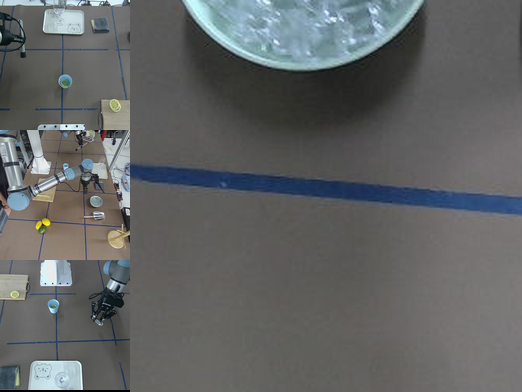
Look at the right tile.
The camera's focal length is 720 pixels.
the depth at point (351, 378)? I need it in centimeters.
Point (351, 378) sits about 40.5 cm away.
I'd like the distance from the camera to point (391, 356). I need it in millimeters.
Point (391, 356) sits about 402 mm away.
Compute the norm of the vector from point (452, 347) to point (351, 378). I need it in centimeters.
Just about 5.8 cm.
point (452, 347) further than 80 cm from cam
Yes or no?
No.
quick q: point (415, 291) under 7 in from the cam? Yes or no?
No.
